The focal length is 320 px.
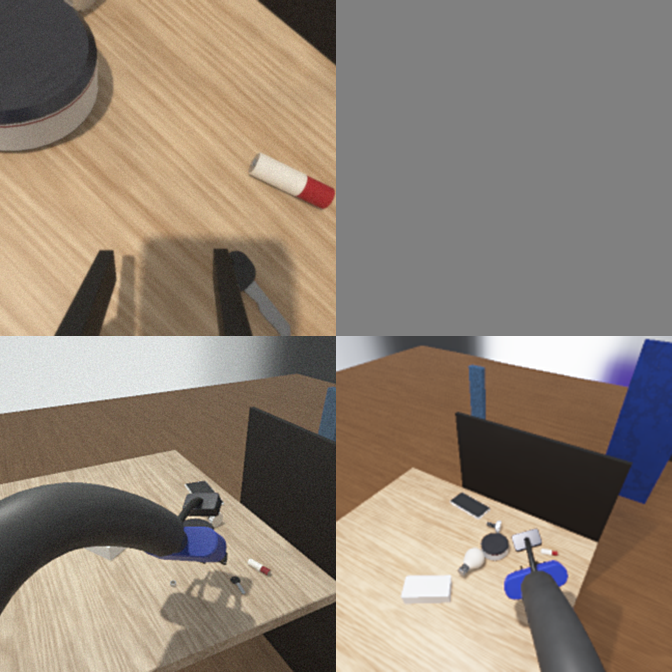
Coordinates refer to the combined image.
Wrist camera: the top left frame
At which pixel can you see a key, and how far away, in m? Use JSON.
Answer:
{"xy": [256, 292], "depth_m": 0.160}

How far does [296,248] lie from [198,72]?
0.13 meters

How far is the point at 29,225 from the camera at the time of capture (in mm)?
155

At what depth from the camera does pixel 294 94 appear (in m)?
0.22

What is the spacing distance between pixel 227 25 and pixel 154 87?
84 millimetres

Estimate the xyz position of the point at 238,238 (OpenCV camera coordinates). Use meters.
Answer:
(0.039, 0.039, 0.172)

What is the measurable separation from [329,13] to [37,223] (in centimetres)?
57.5

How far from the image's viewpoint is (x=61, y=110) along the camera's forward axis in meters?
0.15

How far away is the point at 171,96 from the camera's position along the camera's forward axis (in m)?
0.20

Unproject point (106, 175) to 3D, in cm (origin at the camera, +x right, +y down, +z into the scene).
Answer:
(-3.3, 0.4, 17.2)

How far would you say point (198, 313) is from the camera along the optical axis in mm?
154

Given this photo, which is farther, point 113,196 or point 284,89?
point 284,89

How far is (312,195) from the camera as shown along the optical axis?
0.585 ft

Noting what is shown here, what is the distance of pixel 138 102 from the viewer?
7.63 inches

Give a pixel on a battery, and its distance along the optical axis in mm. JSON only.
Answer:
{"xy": [291, 180], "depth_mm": 177}

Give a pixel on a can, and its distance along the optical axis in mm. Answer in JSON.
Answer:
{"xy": [26, 73], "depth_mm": 147}

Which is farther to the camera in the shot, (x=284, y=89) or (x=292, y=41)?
(x=292, y=41)

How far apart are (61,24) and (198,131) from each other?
0.09 meters

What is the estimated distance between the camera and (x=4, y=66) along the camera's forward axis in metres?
0.15
